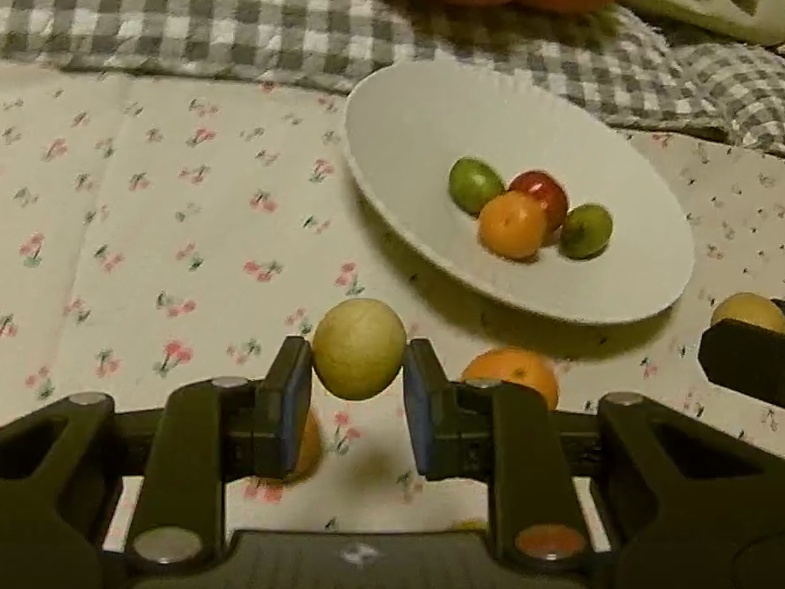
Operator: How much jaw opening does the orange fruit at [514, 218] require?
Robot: 36 mm.
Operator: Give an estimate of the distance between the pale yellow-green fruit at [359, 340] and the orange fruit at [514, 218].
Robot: 189 mm.
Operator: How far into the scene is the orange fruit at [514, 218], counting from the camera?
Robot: 319 mm.
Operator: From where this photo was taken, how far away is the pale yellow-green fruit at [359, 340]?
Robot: 148 mm.
